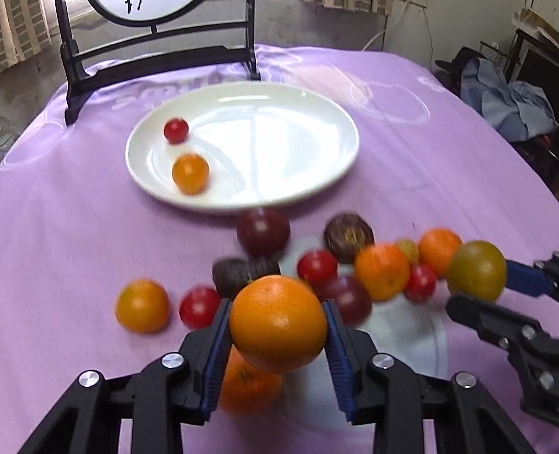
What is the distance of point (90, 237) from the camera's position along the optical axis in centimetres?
22.5

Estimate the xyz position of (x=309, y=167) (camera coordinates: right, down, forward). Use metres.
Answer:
(0.031, -0.062, 0.291)

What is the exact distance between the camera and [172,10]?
344mm

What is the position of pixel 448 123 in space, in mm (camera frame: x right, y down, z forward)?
(288, -180, 399)

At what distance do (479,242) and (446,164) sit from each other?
250 mm

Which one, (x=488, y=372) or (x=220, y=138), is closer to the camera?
(x=488, y=372)

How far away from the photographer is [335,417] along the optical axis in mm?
148

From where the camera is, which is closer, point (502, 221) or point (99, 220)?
point (99, 220)

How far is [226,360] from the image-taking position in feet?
0.303

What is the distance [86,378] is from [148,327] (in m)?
0.112

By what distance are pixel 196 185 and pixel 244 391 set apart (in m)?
0.179

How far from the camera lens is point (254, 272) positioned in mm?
182

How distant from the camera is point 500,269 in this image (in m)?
0.116

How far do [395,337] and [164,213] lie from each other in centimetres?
22.4

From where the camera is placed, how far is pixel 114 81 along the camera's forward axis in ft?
1.375

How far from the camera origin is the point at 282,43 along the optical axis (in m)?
0.988

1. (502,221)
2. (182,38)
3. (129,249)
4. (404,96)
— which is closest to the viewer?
(129,249)
